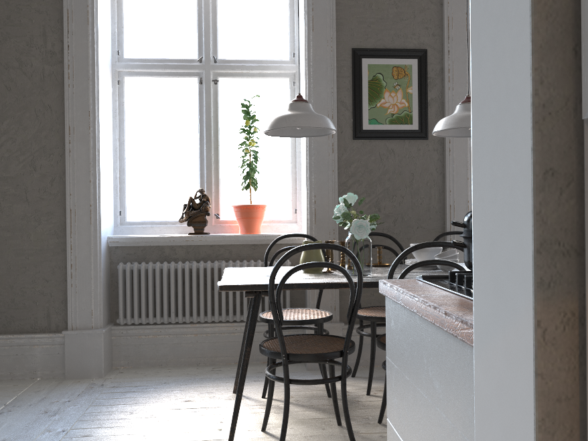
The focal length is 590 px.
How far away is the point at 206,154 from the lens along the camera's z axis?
4299 mm

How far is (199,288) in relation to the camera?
4.05 m

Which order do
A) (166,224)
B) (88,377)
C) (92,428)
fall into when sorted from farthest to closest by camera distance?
(166,224) → (88,377) → (92,428)

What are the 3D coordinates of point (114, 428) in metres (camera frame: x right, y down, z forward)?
(-0.88, 1.02, 2.91)

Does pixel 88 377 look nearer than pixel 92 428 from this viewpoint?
No

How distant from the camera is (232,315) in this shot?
4.07m

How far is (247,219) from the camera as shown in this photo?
4.12m

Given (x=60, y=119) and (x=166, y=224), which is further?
(x=166, y=224)

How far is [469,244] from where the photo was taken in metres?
1.37

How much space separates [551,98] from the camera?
611mm

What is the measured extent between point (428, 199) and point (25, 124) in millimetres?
2706

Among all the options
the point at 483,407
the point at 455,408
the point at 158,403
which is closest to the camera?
the point at 483,407

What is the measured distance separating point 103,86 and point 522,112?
3770 millimetres

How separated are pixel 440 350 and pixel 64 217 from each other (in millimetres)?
3300

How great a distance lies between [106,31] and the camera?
13.5ft

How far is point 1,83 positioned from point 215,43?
1.45 meters

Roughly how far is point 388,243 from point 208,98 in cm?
166

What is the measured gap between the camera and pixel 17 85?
385 centimetres

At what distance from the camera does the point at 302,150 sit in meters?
4.23

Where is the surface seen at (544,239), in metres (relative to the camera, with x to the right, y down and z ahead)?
(0.26, 0.02, 0.61)

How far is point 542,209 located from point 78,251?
3.64 m

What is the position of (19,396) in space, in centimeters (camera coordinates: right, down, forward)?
(-159, 102, 347)

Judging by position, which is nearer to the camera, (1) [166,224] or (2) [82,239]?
(2) [82,239]
